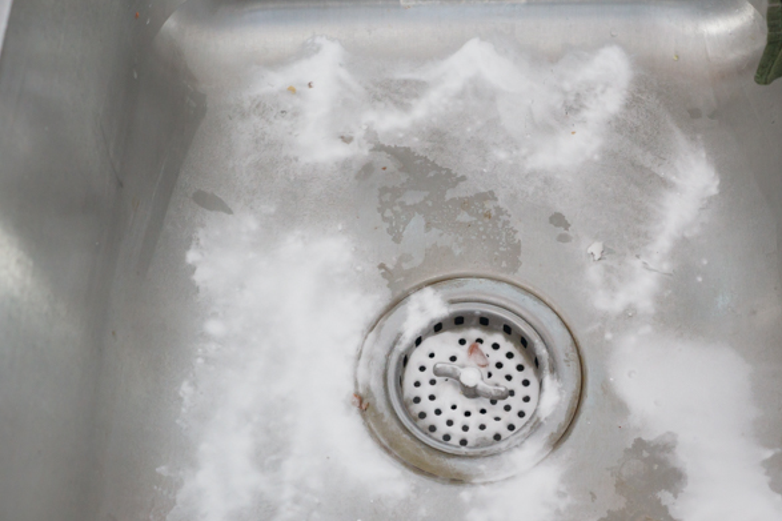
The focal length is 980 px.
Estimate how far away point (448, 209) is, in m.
0.544
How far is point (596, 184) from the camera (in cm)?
54.6
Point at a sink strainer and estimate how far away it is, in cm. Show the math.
Location: (470, 380)
Endpoints: (359, 377), (580, 380)
Size in pixels = sqrt((580 - 359)**2 + (380 - 377)**2) = 221 px
Physical size ~ 11.6 cm
Depth = focal length * physical size / size in pixels = 980 * 11.6 / 221 = 51.4 cm
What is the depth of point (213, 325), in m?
0.515
